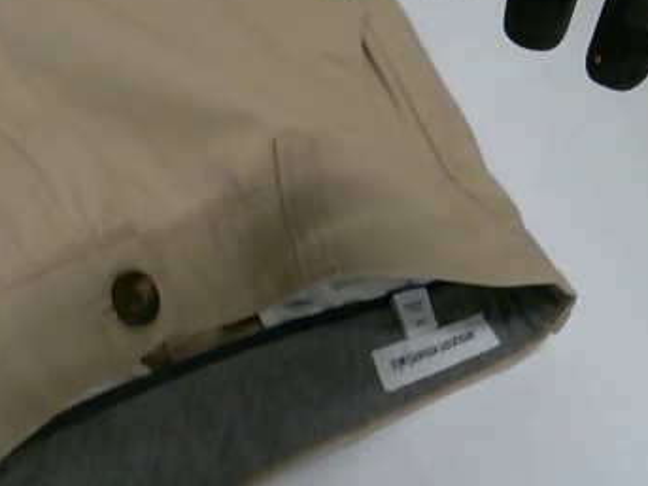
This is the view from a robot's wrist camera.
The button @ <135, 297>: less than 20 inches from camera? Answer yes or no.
Yes
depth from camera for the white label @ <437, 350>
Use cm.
31.6 centimetres or so.
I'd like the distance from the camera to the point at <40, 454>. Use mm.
Its depth is about 206 millimetres.
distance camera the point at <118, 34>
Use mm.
I'd say 302 millimetres.
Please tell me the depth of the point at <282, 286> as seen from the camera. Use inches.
It's 11.0 inches away.
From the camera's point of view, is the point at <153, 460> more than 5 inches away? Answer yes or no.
Yes
